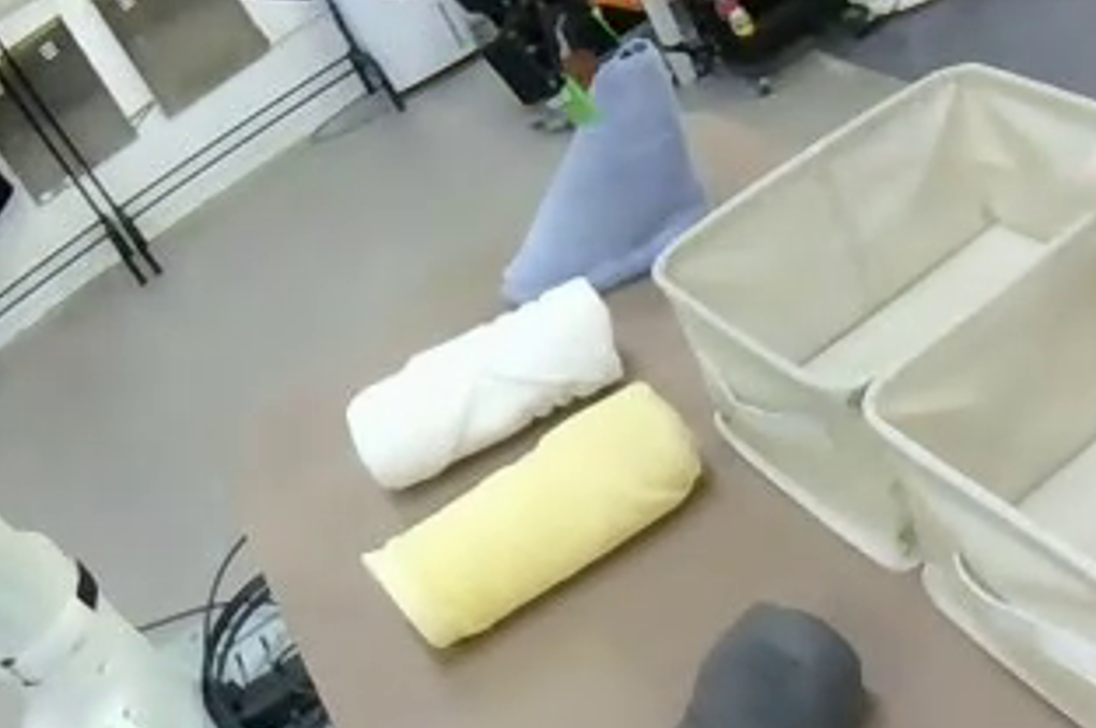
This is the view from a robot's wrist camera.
Picture-wise, is the yellow towel at pixel (614, 467) up or down from the lavender-blue triangular towel at pixel (621, 197)? -> down
In this gripper camera view, is the yellow towel at pixel (614, 467) too wide to fit between fingers that open to 10 cm? -> no
With respect to the white towel at pixel (498, 379), what is the relative position of the lavender-blue triangular towel at pixel (621, 197) along the camera's left/right, up/down and forward/back axes? -> 9.2 cm to the right, then 15.6 cm up, then 8.0 cm forward
For grasp planning: is the width of the white towel at pixel (498, 379) more than 5 cm? -> yes
